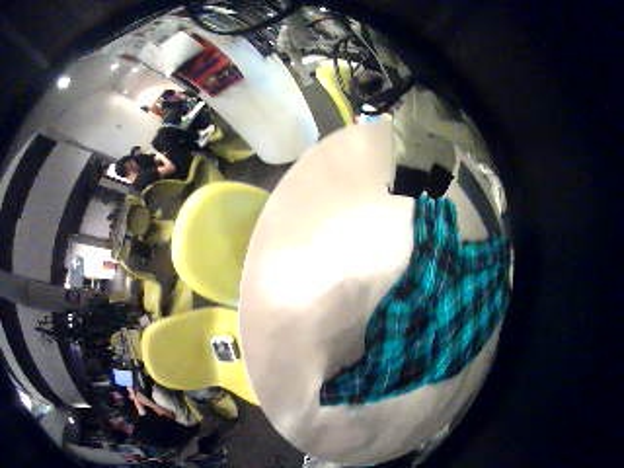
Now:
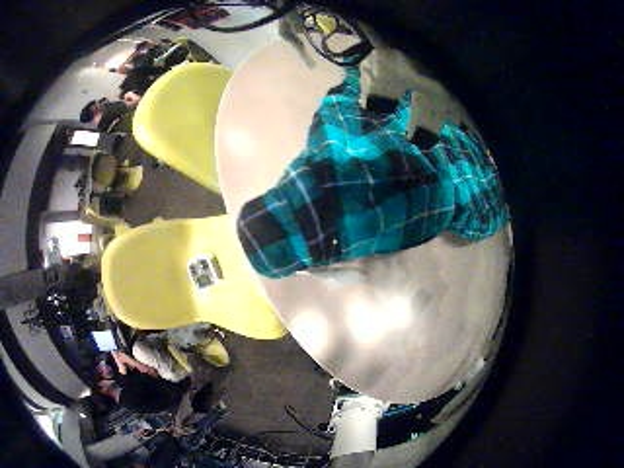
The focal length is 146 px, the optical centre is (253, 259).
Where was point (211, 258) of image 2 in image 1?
[232, 341]
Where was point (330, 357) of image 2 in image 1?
[292, 438]
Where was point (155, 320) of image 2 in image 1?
[180, 383]
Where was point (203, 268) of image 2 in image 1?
[224, 348]
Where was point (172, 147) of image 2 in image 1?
[203, 285]
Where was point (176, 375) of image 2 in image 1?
[189, 421]
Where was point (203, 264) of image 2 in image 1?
[225, 345]
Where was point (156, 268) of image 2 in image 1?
[186, 344]
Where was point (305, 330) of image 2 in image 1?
[280, 426]
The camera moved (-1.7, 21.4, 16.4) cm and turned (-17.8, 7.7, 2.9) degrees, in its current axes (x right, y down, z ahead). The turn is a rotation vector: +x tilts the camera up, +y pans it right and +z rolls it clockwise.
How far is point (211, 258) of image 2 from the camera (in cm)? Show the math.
Same point in image 1: (232, 341)
Lens distortion: too large to triangulate
Estimated depth ≈ 59.4 cm
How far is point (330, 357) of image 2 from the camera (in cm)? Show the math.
Same point in image 1: (292, 438)
Lens distortion: too large to triangulate
Estimated depth ≈ 14.4 cm
